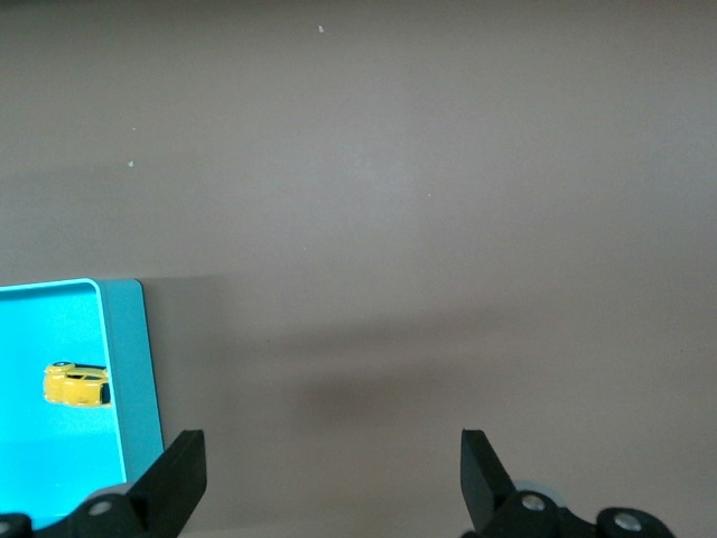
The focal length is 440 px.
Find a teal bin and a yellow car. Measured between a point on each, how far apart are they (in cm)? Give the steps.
Teal bin: at (63, 453), depth ~ 56.1 cm
Yellow car: at (81, 386), depth ~ 51.5 cm
Offset across the image ~ 11.3 cm
Depth offset = 56.1 - 51.5 = 4.6 cm
Straight-line distance = sqrt(offset across the image**2 + depth offset**2) = sqrt(11.3**2 + 4.6**2) = 12.2 cm
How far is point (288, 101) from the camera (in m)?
0.521
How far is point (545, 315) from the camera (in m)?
0.542
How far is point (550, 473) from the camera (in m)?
0.561
